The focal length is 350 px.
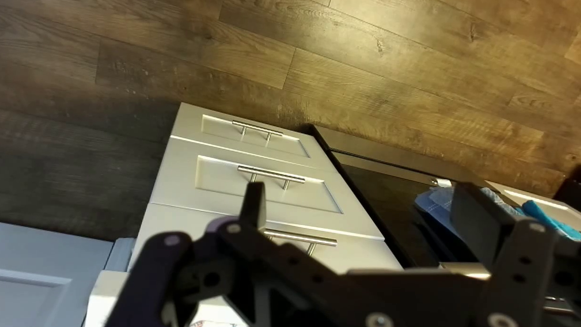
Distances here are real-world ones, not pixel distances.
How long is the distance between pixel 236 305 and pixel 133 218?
4.785 feet

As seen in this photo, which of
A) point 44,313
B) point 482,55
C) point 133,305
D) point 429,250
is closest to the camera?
point 133,305

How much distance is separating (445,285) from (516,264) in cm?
1.9

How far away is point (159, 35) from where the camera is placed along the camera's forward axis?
115.8cm

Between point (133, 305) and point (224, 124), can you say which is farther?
point (224, 124)

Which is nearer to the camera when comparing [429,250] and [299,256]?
[299,256]

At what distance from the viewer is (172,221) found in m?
0.553

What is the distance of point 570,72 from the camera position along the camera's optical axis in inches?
58.76

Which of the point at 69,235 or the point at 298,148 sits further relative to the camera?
the point at 69,235

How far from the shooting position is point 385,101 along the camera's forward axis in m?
1.408

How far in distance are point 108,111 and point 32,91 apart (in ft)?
0.758

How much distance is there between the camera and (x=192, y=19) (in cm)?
115.5

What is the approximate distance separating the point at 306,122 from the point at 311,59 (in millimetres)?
241

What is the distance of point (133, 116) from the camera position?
125.5 centimetres

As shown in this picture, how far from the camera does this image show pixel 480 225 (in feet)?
0.445

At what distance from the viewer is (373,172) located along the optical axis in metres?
1.074

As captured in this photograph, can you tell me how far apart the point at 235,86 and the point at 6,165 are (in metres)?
0.863

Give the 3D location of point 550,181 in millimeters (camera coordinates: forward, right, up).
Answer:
(1735, 1311, -88)

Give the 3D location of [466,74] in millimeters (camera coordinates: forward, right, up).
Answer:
(1420, 725, 367)

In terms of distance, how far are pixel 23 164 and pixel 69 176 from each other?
0.148 m

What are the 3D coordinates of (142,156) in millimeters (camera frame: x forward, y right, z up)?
(1321, -558, 27)

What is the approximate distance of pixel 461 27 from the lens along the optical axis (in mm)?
1332

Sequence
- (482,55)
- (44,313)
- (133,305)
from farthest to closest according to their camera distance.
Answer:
(482,55)
(44,313)
(133,305)
